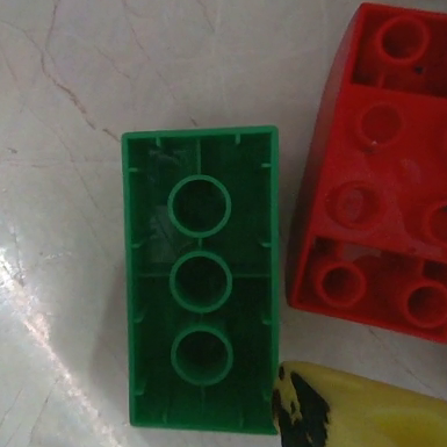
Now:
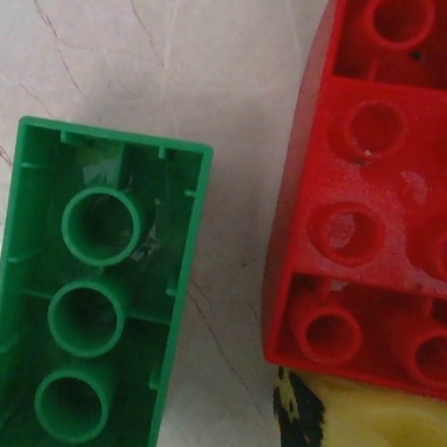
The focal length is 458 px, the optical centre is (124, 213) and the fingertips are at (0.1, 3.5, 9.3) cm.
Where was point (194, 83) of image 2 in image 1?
[239, 45]
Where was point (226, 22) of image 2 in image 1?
out of view
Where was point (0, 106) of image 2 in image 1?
[77, 63]
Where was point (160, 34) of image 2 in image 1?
[212, 5]
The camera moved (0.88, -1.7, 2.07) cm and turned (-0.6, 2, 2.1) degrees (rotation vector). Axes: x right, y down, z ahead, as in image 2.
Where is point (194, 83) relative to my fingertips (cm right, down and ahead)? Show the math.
Same point in image 1: (239, 45)
Lens distortion: small
Without the rotation = (239, 45) rotated by (0.6, -2, -2.1) degrees = (216, 37)
Disparity in y = 37 − 83 = -46 px
Pixels from centre = 37 − 213 = -176 px
Depth = (focal length × move down − pixels from centre × move ahead) ÷ disparity = (458 × (-1.7) − (-176) × 2.07) ÷ (-46) = (-778.6 − (-364.32)) ÷ (-46) = -414.28 ÷ (-46) = 9.0 cm
Right of the camera = (x − centre x) × depth ÷ focal length = (194 − 124) × 9.0 ÷ 458 = 1.4 cm
Down from the camera = (y − centre y) × depth ÷ focal length = (83 − 213) × 9.0 ÷ 458 = -2.6 cm
From the fingertips = (right, down, depth) − fingertips = (1.4, -2.6, 9.0) − (0.1, 3.5, 9.3) = (1.3, -6.1, -0.3) cm
Between the fingers? no
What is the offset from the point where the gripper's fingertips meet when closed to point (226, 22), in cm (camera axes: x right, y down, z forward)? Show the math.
Same point in image 1: out of view, so can't triangulate
Depth by eye ≈ 9.0 cm
Right of the camera = (x − centre x) × depth ÷ focal length = (226 − 124) × 9.0 ÷ 458 = 2.0 cm
Down from the camera = (y − centre y) × depth ÷ focal length = (22 − 213) × 9.0 ÷ 458 = -3.8 cm
From the fingertips = (right, down, depth) − fingertips = (2.0, -3.8, 9.0) − (0.1, 3.5, 9.3) = (1.9, -7.3, -0.3) cm
Between the fingers? no
